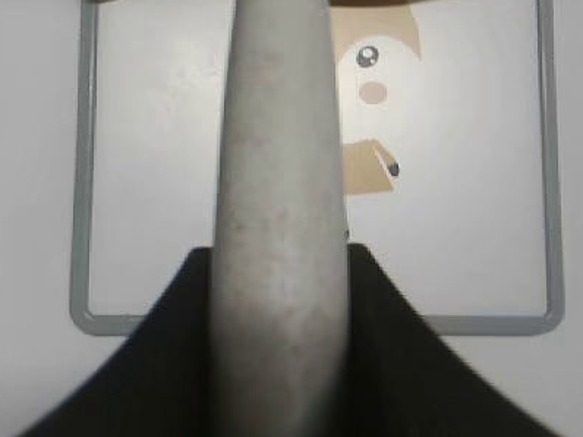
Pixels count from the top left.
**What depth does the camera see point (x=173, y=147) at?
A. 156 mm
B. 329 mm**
B. 329 mm

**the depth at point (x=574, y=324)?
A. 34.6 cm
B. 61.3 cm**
A. 34.6 cm

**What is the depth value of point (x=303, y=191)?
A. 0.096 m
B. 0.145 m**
A. 0.096 m

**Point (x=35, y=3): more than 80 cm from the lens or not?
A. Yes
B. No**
B. No

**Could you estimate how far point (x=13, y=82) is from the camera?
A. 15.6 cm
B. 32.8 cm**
B. 32.8 cm

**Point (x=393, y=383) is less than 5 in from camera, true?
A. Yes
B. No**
A. Yes

